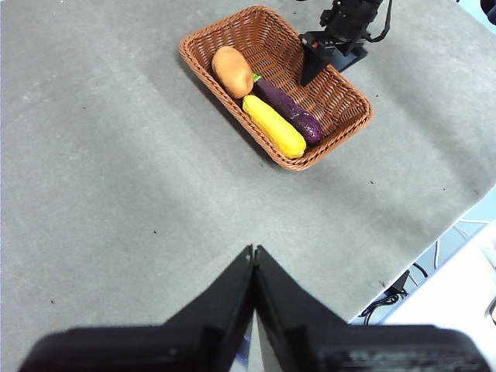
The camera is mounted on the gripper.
The real-world width of the orange-brown potato is close to 0.056 metres.
End to end, the orange-brown potato spans about 0.092 metres.
The distance from the camera to the green stem is 0.593 metres.
Looking through the camera, the orange-brown potato is about 0.566 metres away.
